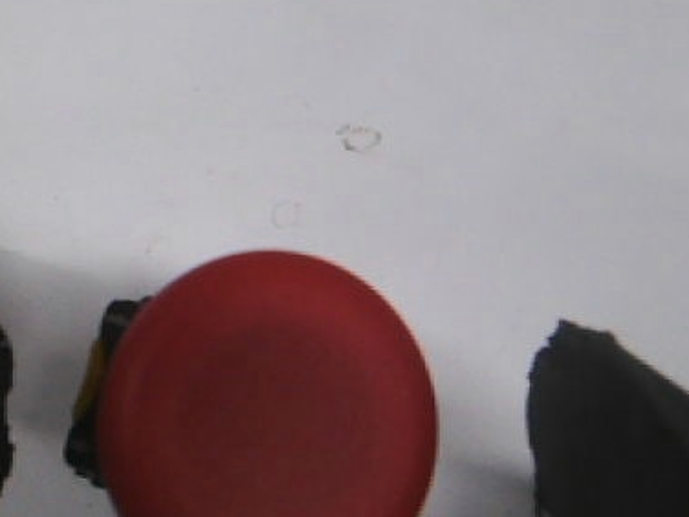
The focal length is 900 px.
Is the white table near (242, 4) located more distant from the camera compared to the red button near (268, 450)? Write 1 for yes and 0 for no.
1
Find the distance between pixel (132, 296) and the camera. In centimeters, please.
17.2 cm.
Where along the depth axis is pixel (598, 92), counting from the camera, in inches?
8.2 in.
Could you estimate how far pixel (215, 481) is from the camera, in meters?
0.098 m.
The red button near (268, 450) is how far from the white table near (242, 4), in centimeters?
11.6 cm.
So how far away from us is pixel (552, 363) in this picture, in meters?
0.116 m.
